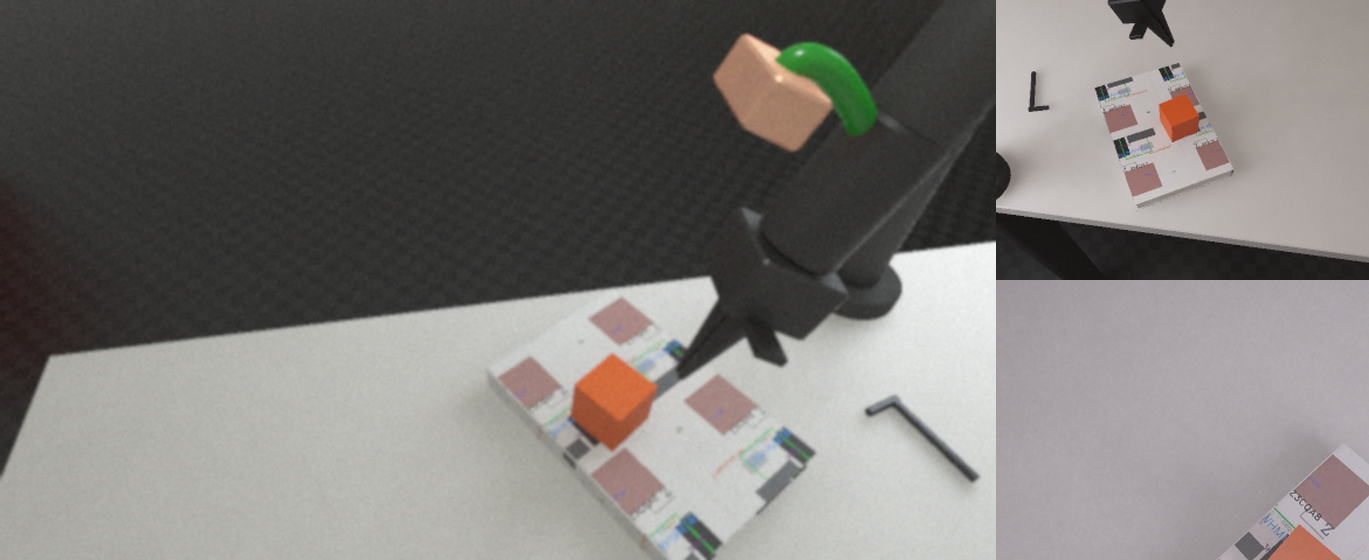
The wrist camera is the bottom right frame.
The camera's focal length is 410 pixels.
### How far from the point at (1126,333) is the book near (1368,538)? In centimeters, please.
About 28.4cm

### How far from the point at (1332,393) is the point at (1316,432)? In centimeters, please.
About 4.0cm

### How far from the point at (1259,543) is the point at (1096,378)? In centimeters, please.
About 21.6cm

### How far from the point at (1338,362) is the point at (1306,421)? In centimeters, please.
About 6.6cm

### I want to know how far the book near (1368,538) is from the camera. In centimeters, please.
About 27.8cm

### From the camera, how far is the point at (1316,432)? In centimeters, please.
About 34.2cm

